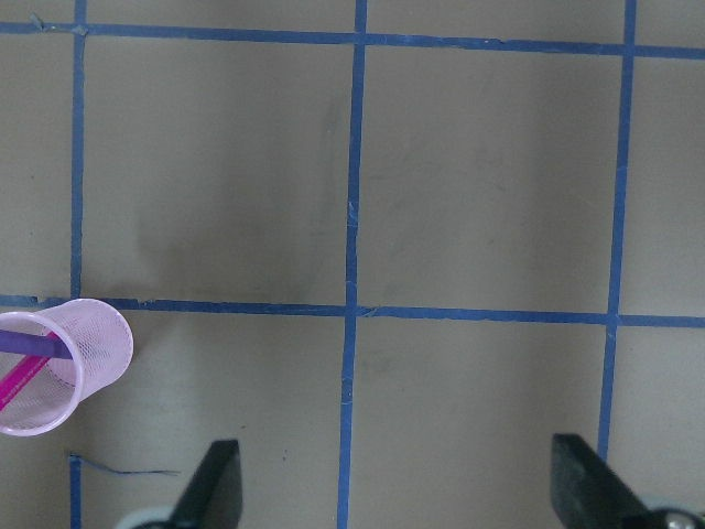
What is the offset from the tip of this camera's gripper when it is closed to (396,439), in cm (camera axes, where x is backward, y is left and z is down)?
(-31.4, -2.6, 10.4)

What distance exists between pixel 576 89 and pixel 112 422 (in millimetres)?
516

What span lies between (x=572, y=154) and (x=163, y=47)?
37.3 cm

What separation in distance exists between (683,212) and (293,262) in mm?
356

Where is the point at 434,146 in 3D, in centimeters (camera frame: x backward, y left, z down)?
(-45.6, -7.1, -10.6)

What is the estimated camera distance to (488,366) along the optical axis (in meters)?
0.470

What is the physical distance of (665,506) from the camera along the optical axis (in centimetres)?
48.1

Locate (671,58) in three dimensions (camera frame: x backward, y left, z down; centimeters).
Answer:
(-45.3, -28.2, -18.3)

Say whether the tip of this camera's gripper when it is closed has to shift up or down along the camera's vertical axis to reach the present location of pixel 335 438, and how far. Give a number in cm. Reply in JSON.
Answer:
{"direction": "down", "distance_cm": 10.3}

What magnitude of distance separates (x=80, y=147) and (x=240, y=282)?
18.4 cm

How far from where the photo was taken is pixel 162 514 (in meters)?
0.476

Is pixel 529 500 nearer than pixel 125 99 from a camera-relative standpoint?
No

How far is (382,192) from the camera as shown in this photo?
1.505ft

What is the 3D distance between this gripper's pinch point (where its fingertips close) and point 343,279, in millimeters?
307

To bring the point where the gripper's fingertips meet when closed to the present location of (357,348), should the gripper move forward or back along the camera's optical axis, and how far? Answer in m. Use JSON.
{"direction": "forward", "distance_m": 0.308}

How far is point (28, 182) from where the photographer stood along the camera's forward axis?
454mm

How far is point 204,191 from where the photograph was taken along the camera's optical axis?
45.6cm

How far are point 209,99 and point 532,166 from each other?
0.292m

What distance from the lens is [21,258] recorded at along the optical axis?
0.458 meters

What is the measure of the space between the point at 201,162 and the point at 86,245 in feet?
0.417

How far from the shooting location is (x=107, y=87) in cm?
44.9

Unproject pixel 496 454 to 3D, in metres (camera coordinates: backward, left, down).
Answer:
(-0.476, -0.131, 0.177)

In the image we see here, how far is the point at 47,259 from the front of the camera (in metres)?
0.459
